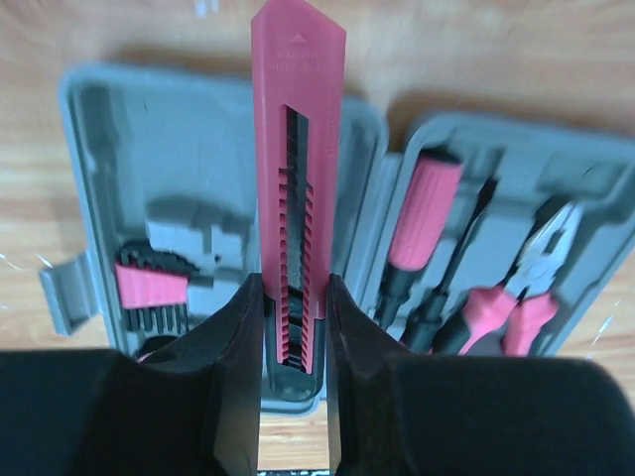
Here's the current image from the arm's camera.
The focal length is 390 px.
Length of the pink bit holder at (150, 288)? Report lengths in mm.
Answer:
34 millimeters.
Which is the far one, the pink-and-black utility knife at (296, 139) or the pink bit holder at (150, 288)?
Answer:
The pink bit holder.
